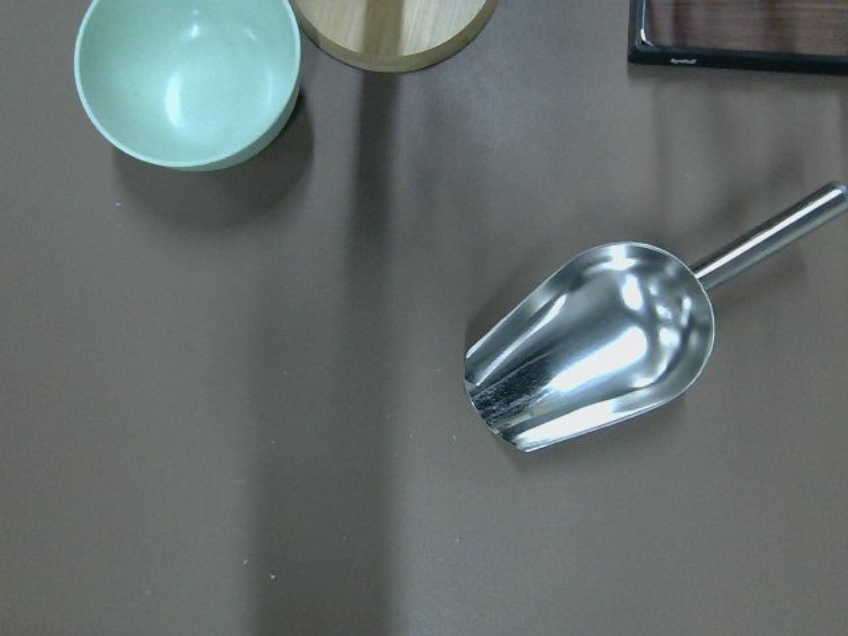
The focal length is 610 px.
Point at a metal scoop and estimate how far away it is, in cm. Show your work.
Pixel: (611, 338)
Opposite edges: (641, 244), (691, 383)
Span in the image = √((691 − 641)² + (383 − 244)²) = 148 px
Real span ≈ 8.3 cm
Depth = focal length × real span / span in the image = 610 × 8.3 / 148 = 34.2 cm
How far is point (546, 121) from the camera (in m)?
0.40
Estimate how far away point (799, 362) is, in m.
0.38
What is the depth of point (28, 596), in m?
0.39
